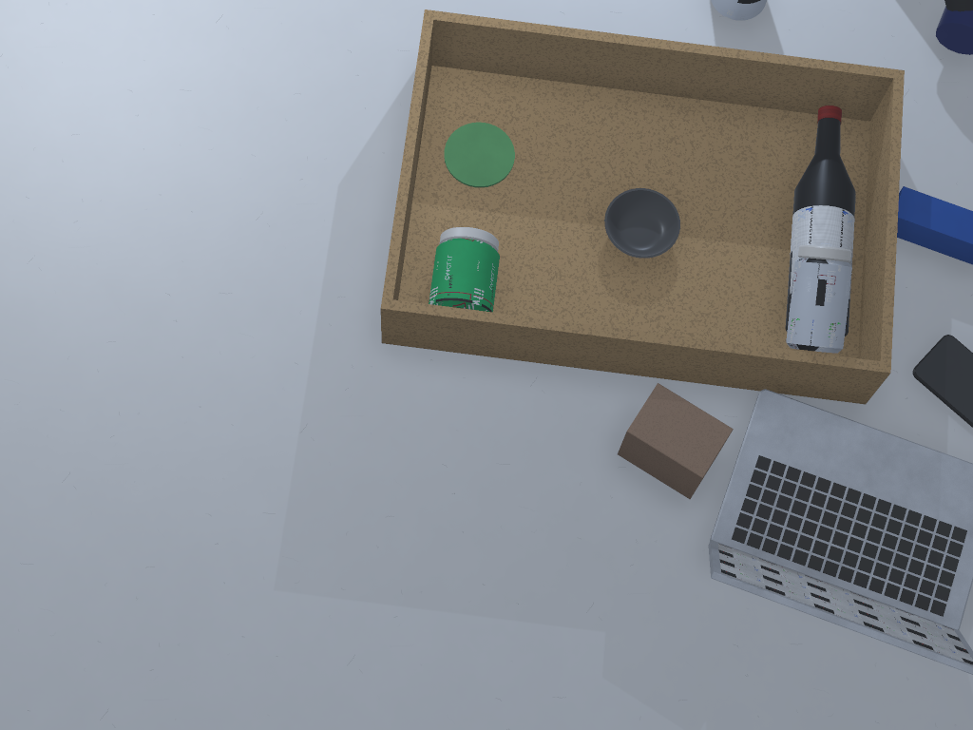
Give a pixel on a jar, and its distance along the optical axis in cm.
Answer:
(819, 298), 208.3 cm

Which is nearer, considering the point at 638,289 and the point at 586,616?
the point at 586,616

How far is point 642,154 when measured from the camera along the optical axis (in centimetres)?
229.4

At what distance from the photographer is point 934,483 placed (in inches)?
84.98

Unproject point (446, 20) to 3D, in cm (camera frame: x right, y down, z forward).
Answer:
(-5.0, -42.6, 221.2)

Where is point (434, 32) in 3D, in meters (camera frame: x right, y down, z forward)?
(-0.065, -0.416, 2.242)

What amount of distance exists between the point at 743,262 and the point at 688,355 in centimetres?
20.3

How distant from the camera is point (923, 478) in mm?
2160

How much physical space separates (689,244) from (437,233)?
318mm

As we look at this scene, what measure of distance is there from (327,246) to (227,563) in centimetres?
41.8

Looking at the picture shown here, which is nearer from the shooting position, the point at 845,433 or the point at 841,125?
the point at 845,433

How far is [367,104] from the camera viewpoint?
2303mm

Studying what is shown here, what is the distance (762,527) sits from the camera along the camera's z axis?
6.987 ft

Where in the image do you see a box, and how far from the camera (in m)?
(674, 440), 2.071 m

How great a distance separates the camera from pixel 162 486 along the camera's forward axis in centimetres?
212.6

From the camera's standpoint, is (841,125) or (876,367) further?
(841,125)

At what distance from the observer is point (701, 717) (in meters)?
2.066

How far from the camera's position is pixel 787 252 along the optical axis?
2259 millimetres

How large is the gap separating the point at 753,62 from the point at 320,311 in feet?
2.028
